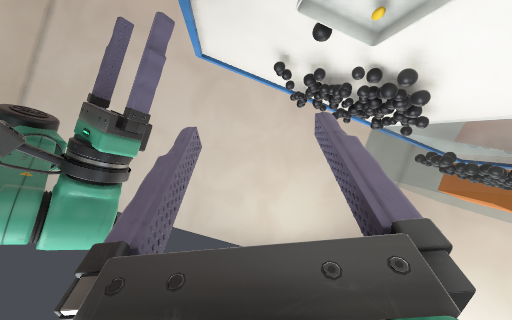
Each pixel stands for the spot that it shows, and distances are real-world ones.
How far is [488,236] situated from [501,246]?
8.5cm

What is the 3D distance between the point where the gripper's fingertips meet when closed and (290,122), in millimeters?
2021

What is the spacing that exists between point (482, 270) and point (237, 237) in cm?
172.2

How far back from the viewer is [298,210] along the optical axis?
7.317 ft

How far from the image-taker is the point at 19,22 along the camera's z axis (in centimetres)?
160.8

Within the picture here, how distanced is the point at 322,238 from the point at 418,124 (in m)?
1.94

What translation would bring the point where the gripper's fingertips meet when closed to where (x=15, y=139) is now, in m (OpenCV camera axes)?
(-0.214, 0.002, 0.044)

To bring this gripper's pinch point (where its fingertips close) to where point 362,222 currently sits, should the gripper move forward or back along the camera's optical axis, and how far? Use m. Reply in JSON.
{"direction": "back", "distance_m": 0.076}

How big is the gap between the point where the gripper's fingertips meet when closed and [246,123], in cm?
194.2

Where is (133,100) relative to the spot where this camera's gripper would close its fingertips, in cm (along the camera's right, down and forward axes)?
(-12.0, -3.7, 6.4)

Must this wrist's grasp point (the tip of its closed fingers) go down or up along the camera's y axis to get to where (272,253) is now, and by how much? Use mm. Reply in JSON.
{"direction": "down", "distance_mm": 44}

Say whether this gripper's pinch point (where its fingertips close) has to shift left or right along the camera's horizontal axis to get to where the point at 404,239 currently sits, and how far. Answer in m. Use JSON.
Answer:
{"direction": "right", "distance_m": 0.037}

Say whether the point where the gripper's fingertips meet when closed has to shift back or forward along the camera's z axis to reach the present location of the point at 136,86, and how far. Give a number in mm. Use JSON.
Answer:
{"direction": "forward", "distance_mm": 65}

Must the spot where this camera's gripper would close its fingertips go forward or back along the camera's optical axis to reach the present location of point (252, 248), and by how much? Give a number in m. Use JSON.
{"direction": "back", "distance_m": 0.105}

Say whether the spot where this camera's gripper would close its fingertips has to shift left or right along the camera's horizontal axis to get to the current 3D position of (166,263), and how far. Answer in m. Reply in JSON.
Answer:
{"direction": "left", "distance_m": 0.023}

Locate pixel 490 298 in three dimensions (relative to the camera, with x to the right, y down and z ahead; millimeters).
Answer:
(1374, 811, 1389)

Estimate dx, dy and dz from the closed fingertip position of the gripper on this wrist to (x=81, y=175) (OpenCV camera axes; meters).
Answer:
(-0.177, 0.036, 0.073)

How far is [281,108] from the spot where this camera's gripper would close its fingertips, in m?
2.01

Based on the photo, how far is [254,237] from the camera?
2.19m

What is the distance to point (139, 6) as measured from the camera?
1.88 metres
